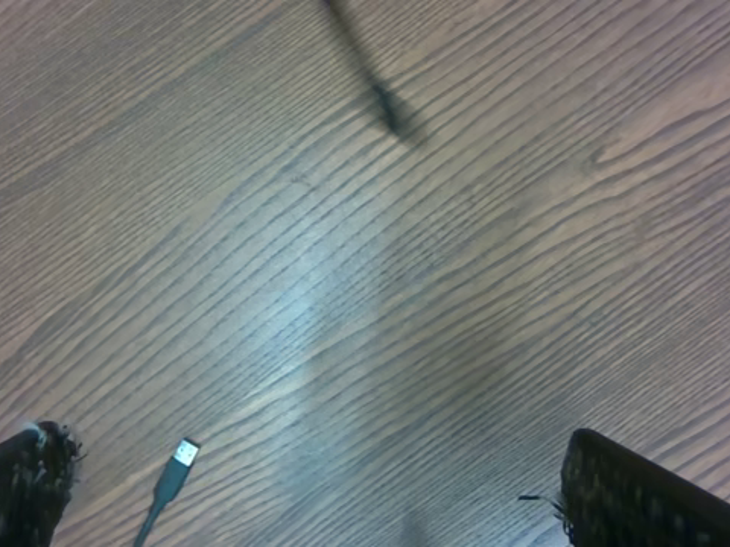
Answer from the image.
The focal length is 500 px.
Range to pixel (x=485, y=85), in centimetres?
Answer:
Roughly 32.6 cm.
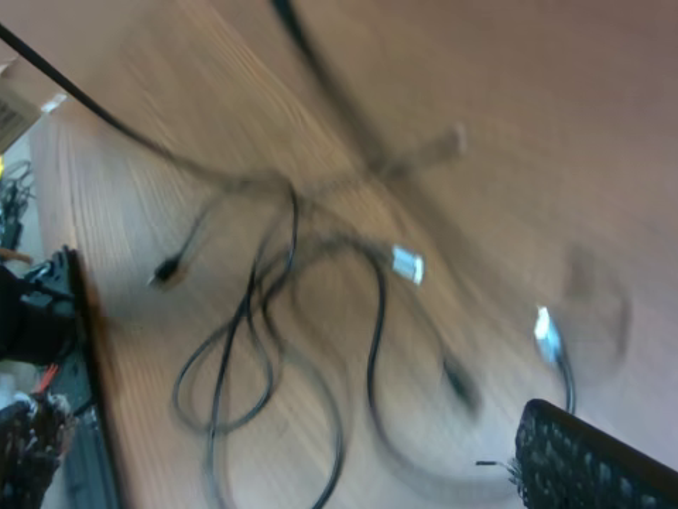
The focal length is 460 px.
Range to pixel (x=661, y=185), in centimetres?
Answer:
Roughly 35.7 cm.
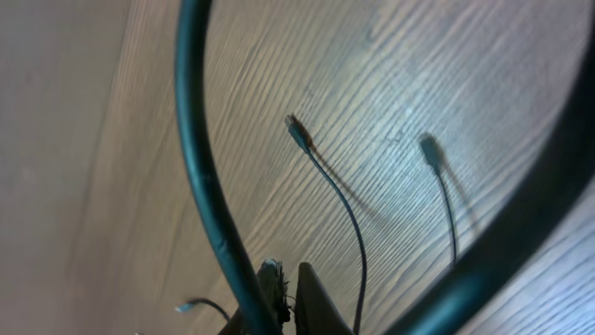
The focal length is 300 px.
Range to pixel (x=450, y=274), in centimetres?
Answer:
Roughly 28.3 cm.
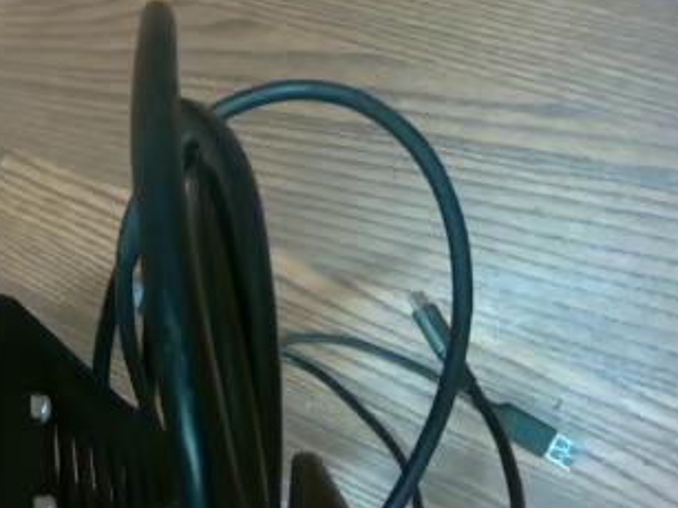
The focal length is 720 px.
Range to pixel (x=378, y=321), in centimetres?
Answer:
Roughly 36.4 cm.
